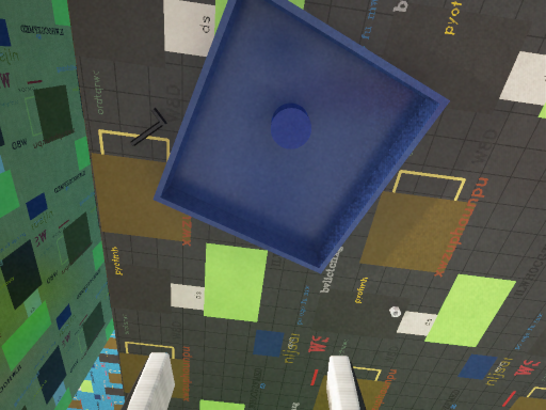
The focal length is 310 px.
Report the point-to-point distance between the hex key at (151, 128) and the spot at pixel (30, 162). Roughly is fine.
19 in

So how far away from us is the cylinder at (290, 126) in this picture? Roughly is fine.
12 in

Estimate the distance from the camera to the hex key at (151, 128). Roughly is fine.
13 in

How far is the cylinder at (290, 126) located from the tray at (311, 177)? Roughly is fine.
3 in

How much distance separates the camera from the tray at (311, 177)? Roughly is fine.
14 in

